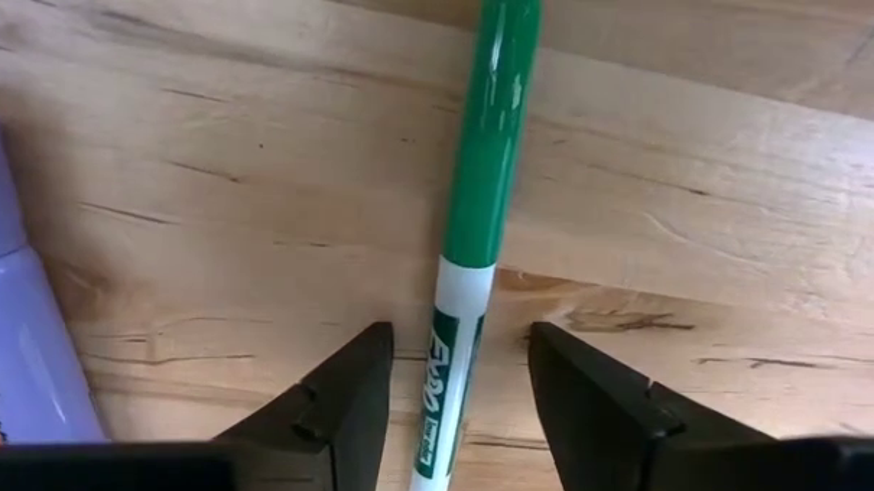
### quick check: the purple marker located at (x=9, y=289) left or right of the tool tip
left

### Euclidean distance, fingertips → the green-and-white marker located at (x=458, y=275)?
0.026 m.

